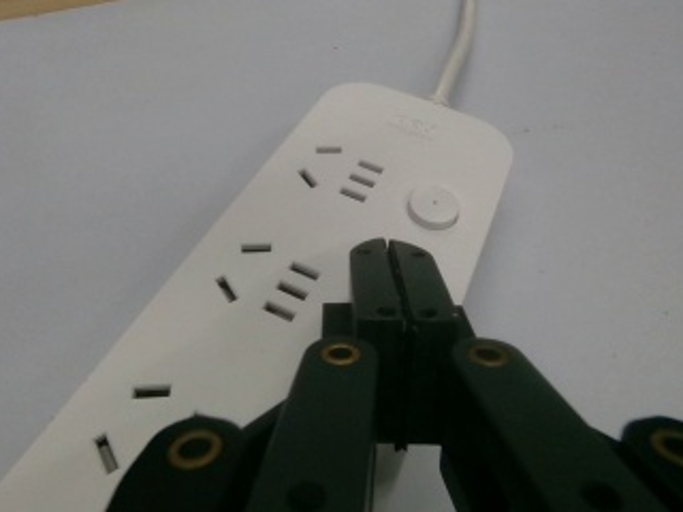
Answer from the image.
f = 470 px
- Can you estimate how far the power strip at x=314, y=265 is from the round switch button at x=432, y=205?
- 3.8 cm
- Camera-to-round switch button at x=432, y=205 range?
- 12.9 cm
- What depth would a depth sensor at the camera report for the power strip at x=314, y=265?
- 11.8 cm
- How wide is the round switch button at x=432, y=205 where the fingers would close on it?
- 1.4 cm
